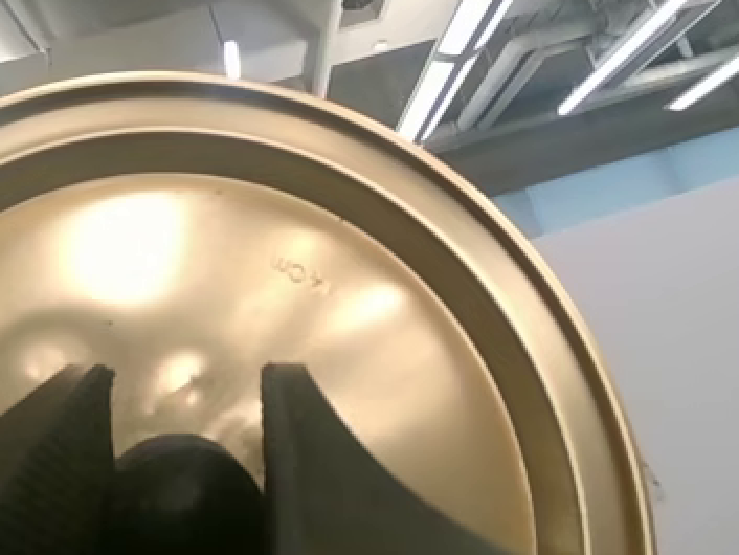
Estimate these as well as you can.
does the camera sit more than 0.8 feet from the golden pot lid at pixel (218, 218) no
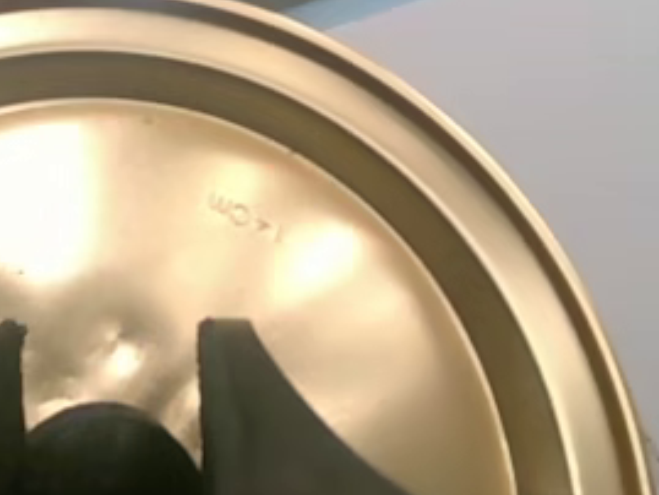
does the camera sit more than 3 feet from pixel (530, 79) no
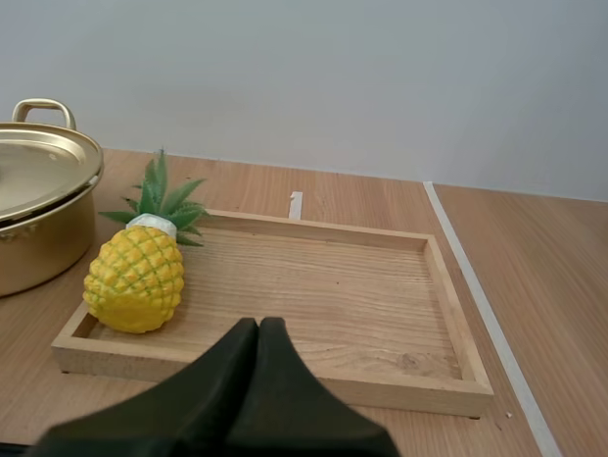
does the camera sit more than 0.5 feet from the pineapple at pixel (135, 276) yes
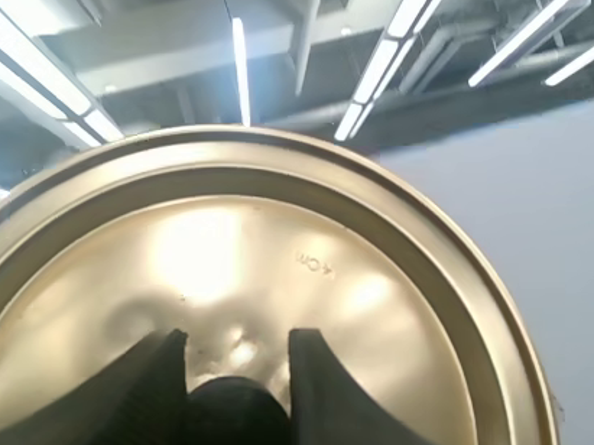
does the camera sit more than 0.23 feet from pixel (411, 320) yes
